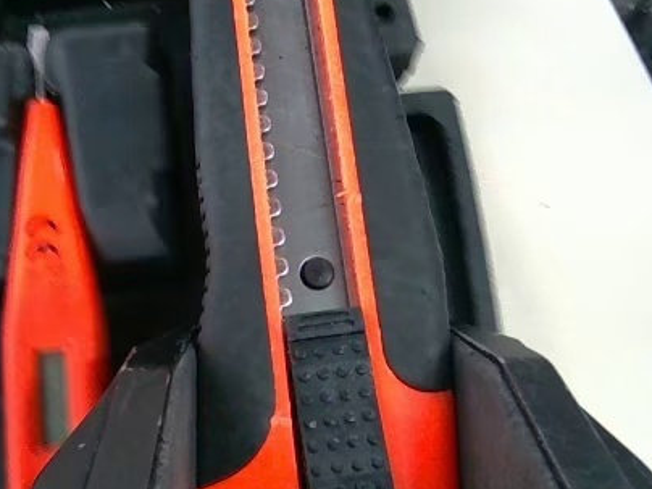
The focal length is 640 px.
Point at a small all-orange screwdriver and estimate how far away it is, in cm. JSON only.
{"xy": [57, 375], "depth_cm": 10.8}
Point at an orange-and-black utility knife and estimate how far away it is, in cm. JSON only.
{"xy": [328, 423], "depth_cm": 9.1}
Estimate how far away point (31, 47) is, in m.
0.129
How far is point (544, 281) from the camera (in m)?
0.138
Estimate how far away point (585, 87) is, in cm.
15.2
